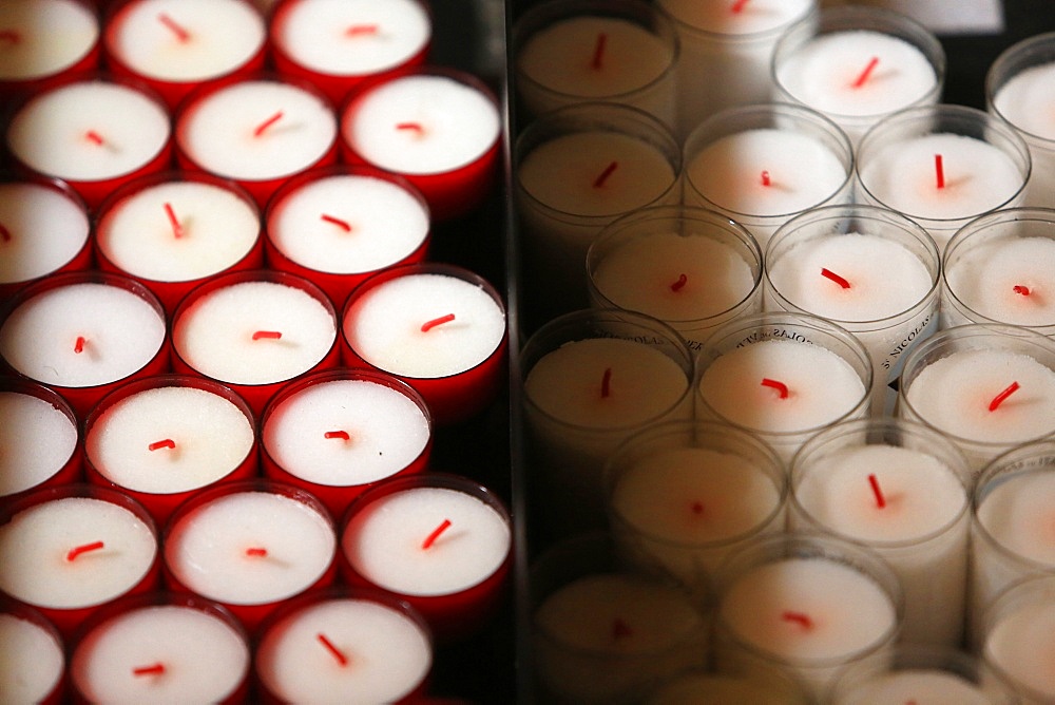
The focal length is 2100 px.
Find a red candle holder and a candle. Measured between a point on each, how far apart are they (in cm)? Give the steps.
Red candle holder: at (169, 438), depth ≈ 70.5 cm
Candle: at (432, 549), depth ≈ 67.8 cm
Gap in the image plane ≈ 9.6 cm
Depth gap = 70.5 − 67.8 = 2.7 cm
Distance = √(gap in the image plane² + depth gap²) = √(9.6² + 2.7²) = 10.0 cm
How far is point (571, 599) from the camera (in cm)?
64.1
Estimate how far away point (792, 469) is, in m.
0.66
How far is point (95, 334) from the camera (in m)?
0.74
